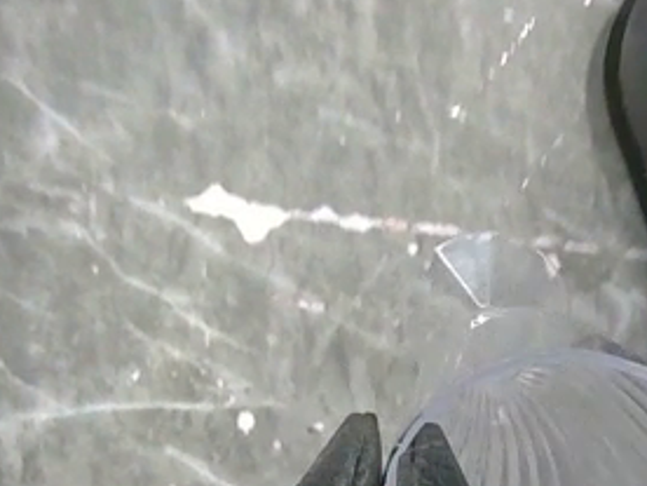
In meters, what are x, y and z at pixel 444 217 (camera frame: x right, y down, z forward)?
(0.050, -0.010, 0.381)

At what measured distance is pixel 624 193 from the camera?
1.272ft

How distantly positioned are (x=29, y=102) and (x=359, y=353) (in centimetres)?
15.9

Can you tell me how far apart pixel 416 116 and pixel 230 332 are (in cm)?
11.5

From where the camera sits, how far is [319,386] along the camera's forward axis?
37.2cm

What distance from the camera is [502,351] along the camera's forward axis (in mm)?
379

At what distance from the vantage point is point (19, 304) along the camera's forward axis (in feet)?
1.196

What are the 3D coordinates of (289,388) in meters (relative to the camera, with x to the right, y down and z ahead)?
(-0.013, 0.059, 0.371)

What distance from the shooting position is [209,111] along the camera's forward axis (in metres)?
0.375

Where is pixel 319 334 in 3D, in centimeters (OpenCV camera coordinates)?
(-0.1, 3.7, 37.3)

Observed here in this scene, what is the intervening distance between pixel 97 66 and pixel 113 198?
51mm

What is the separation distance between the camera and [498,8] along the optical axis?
388mm

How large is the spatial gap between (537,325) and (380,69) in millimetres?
124

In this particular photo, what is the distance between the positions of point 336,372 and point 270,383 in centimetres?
2.7

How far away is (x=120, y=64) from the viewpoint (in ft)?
1.226

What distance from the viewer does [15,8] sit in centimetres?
37.2

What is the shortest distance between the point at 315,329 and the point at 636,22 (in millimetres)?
182

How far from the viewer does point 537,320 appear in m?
0.381
